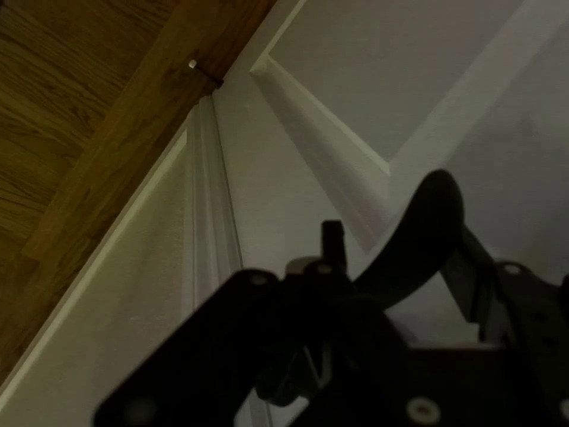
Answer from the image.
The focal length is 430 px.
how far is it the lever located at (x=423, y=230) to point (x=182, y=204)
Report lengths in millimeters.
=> 564 millimeters
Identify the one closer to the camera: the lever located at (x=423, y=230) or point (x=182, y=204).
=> Looks like the lever located at (x=423, y=230).
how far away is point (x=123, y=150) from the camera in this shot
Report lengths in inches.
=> Close to 41.1 inches.
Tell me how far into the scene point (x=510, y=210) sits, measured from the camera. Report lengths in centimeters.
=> Estimated at 19.0 centimeters.
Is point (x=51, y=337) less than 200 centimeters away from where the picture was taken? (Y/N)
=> Y.
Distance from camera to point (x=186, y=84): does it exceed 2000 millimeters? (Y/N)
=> N.
